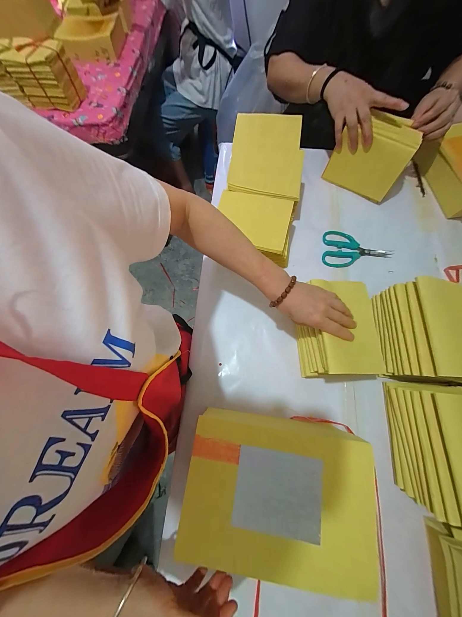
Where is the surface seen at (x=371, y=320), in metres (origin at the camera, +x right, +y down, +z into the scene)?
(0.260, 0.023, 0.405)

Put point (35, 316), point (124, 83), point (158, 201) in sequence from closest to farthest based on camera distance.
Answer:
point (35, 316) → point (158, 201) → point (124, 83)

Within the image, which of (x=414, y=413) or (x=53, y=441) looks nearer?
(x=53, y=441)

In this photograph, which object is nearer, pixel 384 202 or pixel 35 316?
pixel 35 316

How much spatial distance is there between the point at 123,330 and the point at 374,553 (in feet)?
1.180

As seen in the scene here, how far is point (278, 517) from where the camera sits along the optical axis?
0.268 metres

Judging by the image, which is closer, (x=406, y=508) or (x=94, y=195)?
(x=94, y=195)

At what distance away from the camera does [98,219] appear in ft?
0.601

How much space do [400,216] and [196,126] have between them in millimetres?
1326

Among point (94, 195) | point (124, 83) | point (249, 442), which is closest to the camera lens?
point (94, 195)

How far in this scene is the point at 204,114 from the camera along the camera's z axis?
46.31 inches

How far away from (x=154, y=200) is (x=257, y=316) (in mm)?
295

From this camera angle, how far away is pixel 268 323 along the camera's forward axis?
1.515ft

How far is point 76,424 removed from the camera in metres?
0.162

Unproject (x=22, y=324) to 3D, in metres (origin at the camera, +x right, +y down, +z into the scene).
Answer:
(-0.135, 0.010, 0.141)

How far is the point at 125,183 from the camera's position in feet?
0.709

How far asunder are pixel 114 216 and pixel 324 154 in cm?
65.8

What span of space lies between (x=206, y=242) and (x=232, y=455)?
0.983ft

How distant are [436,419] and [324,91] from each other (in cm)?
69.8

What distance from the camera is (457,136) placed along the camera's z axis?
52.8 cm

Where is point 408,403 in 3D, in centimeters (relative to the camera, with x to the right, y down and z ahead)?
(29.0, 15.5, 35.9)

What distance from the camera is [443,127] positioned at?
0.471 m

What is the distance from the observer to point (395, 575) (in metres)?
0.350
